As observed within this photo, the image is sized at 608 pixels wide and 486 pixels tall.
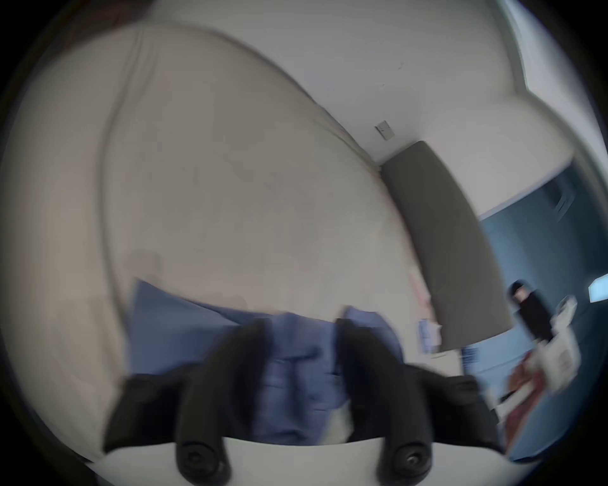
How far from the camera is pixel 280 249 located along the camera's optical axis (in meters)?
0.276

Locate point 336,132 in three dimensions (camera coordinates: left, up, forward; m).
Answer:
(-0.186, 0.651, 0.910)

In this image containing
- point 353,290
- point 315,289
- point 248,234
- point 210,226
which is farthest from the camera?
point 353,290

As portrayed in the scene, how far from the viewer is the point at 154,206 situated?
162mm

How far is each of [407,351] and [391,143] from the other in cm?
150.7

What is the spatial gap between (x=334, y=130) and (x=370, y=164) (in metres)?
0.464

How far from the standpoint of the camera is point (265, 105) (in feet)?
1.454

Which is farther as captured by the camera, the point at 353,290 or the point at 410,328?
the point at 410,328

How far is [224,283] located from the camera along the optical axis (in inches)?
7.64

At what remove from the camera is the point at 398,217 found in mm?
1074

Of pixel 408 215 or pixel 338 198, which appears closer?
pixel 338 198

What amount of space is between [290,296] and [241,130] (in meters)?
0.347

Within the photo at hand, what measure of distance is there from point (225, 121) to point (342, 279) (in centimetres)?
41.2

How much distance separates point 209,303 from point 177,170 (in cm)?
18.4

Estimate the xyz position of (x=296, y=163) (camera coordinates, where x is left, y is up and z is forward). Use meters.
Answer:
(0.019, 0.200, 0.422)

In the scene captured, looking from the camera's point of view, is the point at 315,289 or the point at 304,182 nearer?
the point at 315,289

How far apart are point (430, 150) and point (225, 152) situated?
4.921 ft

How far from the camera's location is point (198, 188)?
0.214 metres

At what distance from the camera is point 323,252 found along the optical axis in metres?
0.348

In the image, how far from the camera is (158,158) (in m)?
0.177

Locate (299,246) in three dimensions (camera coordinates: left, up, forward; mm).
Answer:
(9, -4, 309)

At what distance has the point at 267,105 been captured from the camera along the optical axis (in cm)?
45.6

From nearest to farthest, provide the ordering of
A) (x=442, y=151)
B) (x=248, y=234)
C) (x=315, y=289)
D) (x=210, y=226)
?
(x=210, y=226)
(x=248, y=234)
(x=315, y=289)
(x=442, y=151)
